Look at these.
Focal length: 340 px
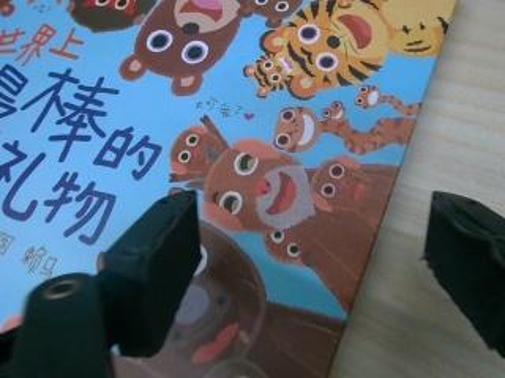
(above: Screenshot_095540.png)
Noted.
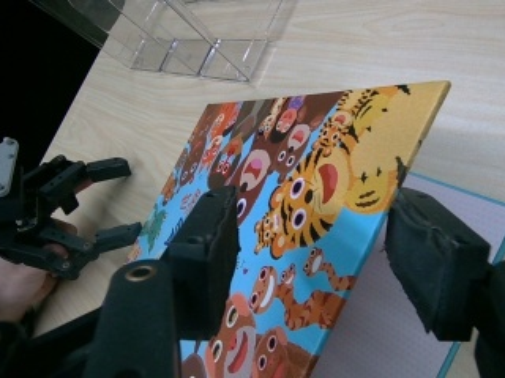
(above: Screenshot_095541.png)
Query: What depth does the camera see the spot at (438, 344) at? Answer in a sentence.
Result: I'd say 17.2 centimeters.
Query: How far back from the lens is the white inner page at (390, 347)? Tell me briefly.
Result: About 18.5 centimeters.
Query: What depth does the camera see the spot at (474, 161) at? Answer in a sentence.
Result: The depth is 18.6 centimeters.
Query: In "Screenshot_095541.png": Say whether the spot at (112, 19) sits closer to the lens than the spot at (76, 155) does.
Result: yes
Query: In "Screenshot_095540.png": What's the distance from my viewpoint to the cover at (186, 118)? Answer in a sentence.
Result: The cover at (186, 118) sits about 14.4 centimeters away.
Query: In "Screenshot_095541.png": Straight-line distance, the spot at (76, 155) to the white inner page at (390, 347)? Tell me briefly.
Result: About 46.7 centimeters apart.
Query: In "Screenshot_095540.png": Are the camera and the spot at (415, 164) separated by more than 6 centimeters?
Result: yes
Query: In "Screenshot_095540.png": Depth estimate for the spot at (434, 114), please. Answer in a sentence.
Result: That's 12.4 centimeters.
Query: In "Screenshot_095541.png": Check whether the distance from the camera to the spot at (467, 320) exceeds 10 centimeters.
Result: no
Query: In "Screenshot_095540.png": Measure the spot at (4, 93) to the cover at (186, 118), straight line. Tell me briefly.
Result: Just about 9.4 centimeters.
